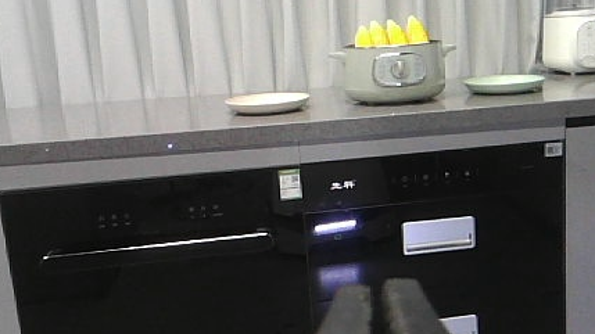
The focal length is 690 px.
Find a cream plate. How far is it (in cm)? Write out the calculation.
Position in the image: (255, 103)
Edge pixels: (225, 103), (305, 103)
Size in pixels = 305 − 225 = 80 px
Physical size ≈ 17.9 cm
Distance = focal length × physical size ÷ size in pixels = 690 × 17.9 ÷ 80 = 154.4 cm
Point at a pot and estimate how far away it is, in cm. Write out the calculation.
Position in the image: (397, 74)
Edge pixels: (392, 46), (395, 101)
Size in pixels = √((395 − 392)² + (101 − 46)²) = 55 px
Physical size ≈ 12.2 cm
Distance = focal length × physical size ÷ size in pixels = 690 × 12.2 ÷ 55 = 153.1 cm
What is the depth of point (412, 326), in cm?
9.9
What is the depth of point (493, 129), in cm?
148.4
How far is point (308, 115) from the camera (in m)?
1.484
